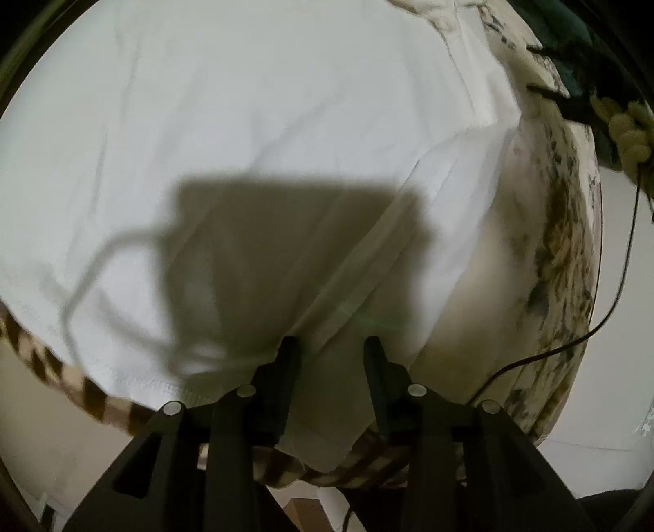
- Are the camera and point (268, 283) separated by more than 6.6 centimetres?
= yes
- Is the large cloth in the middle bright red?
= No, it's white.
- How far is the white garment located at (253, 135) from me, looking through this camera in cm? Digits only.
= 8.7
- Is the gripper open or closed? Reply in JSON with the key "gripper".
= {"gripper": "open"}
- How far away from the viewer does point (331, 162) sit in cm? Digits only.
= 10.5
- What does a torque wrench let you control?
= How tightly a bolt is turned
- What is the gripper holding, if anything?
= The gripper isn't holding anything.
